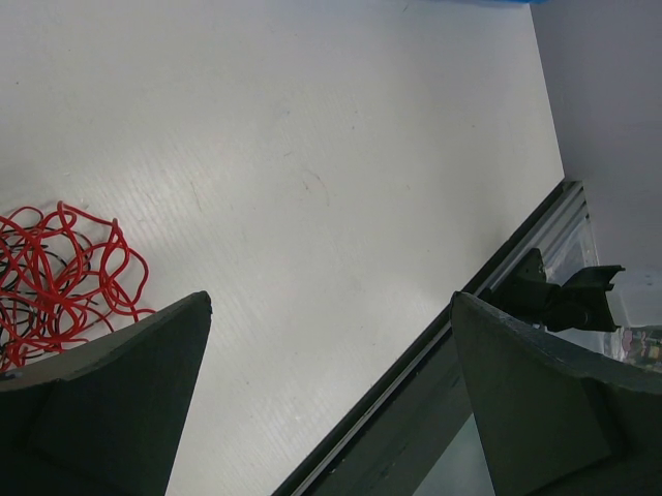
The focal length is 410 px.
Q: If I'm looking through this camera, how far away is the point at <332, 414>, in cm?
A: 42.2 cm.
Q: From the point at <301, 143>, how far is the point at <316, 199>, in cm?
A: 5.5 cm.
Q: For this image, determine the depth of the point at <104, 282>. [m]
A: 0.254 m.
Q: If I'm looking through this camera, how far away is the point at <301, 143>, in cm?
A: 37.8 cm.
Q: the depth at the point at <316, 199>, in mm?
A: 392 mm.
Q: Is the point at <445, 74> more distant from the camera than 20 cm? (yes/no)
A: Yes.
